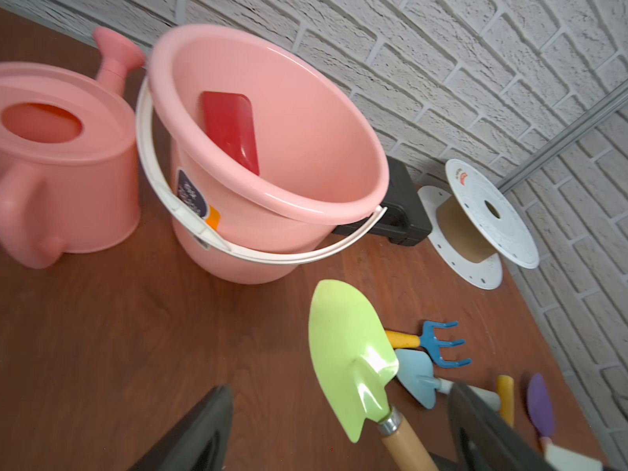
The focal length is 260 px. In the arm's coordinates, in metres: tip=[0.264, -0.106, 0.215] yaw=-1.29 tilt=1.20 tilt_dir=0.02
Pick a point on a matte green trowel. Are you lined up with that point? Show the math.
Matte green trowel: pixel (356, 364)
Going straight down, the gripper lands at: (210, 431)
Error right in the picture ≈ 0.065 m
Error up in the picture ≈ 0.034 m
Picture right, in the arm's axes = (cos(yaw), sin(yaw)) = (cos(-1.29), sin(-1.29)) = (0.277, -0.961)
Picture up, in the arm's axes = (-sin(yaw), cos(yaw)) = (0.961, 0.277)
Move = error right * picture right + error up * picture up = 0.065 * (0.277, -0.961) + 0.034 * (0.961, 0.277) = (0.051, -0.053) m
Goal = tip + move = (0.264, -0.106) + (0.051, -0.053) = (0.315, -0.159) m
Distance to move = sqrt(0.051^2 + (-0.053)^2) = 0.074 m
Lined up (within 0.02 m)? 0.074 >= 0.02, so no
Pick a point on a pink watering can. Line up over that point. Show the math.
Pink watering can: pixel (52, 121)
Going straight down, the gripper lands at: (210, 431)
Error right in the picture ≈ -0.183 m
Error up in the picture ≈ 0.171 m
Picture right, in the arm's axes = (cos(yaw), sin(yaw)) = (cos(-1.29), sin(-1.29)) = (0.277, -0.961)
Picture up, in the arm's axes = (-sin(yaw), cos(yaw)) = (0.961, 0.277)
Move = error right * picture right + error up * picture up = -0.183 * (0.277, -0.961) + 0.171 * (0.961, 0.277) = (0.114, 0.223) m
Goal = tip + move = (0.264, -0.106) + (0.114, 0.223) = (0.378, 0.117) m
Distance to move = sqrt(0.114^2 + 0.223^2) = 0.250 m
Lined up before moving (within 0.02 m)? 0.250 >= 0.02, so no
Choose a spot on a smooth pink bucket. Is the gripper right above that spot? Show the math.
Smooth pink bucket: pixel (322, 183)
Going straight down, the gripper lands at: (210, 431)
Error right in the picture ≈ 0.049 m
Error up in the picture ≈ 0.253 m
Picture right, in the arm's axes = (cos(yaw), sin(yaw)) = (cos(-1.29), sin(-1.29)) = (0.277, -0.961)
Picture up, in the arm's axes = (-sin(yaw), cos(yaw)) = (0.961, 0.277)
Move = error right * picture right + error up * picture up = 0.049 * (0.277, -0.961) + 0.253 * (0.961, 0.277) = (0.257, 0.023) m
Goal = tip + move = (0.264, -0.106) + (0.257, 0.023) = (0.521, -0.083) m
Distance to move = sqrt(0.257^2 + 0.023^2) = 0.258 m
Lined up (within 0.02 m)? 0.258 >= 0.02, so no
